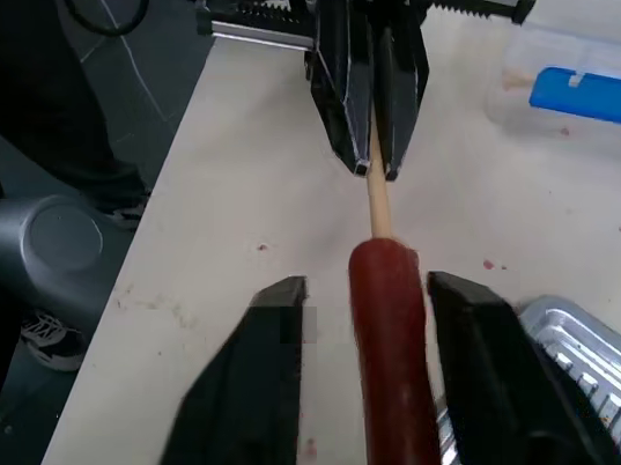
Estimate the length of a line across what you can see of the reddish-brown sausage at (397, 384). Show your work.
Physical span ≈ 1.3 cm
Endpoints: (362, 388), (428, 382)
Apparent span = √((428 - 362)² + (388 - 382)²) = 66 px
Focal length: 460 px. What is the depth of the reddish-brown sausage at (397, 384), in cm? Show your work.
Depth = focal length · physical span / apparent span = 460 · 1.3 / 66 = 9.1 cm
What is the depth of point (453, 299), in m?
0.090
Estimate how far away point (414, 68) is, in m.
0.143
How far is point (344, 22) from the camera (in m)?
0.142
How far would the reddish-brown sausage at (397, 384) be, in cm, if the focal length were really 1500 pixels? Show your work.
Depth = focal length · physical span / apparent span = 1500 · 1.3 / 66 = 29.5 cm
